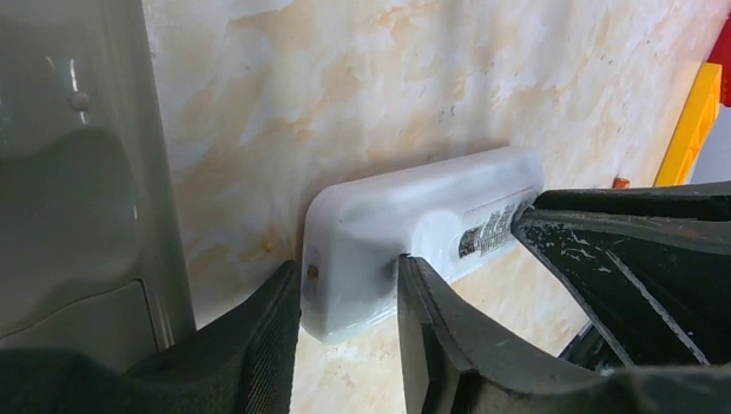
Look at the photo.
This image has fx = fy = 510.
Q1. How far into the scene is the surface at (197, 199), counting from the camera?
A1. Roughly 119 mm.

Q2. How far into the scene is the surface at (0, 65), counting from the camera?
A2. Roughly 65 mm.

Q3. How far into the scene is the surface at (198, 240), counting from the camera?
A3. Roughly 124 mm.

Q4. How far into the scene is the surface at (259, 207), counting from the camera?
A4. Roughly 135 mm.

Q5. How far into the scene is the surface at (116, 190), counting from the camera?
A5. Roughly 83 mm.

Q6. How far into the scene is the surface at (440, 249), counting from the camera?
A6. Roughly 171 mm.

